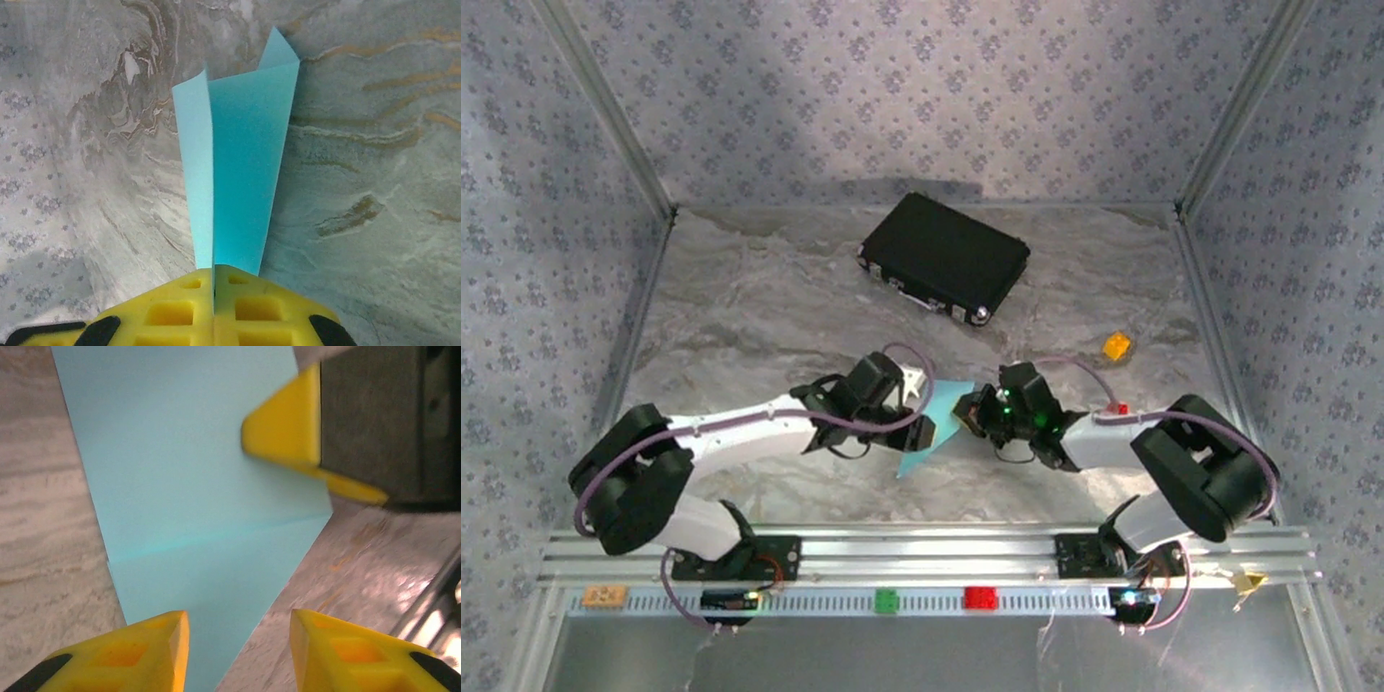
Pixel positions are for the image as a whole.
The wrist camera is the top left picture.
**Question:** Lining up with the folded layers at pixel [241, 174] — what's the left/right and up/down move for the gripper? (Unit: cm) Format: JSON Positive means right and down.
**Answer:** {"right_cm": 1.1, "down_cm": -2.0}

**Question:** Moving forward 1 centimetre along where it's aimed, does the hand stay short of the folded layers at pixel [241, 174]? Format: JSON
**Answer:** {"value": true}

